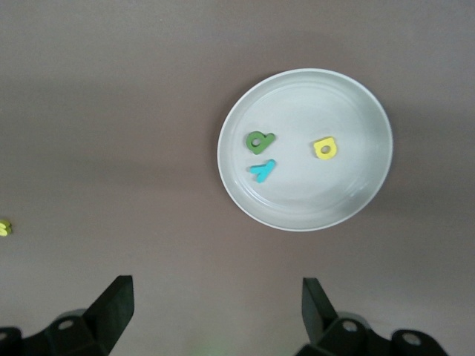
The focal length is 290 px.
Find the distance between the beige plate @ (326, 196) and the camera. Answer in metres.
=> About 0.369 metres
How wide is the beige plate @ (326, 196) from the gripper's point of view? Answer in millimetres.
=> About 197 millimetres
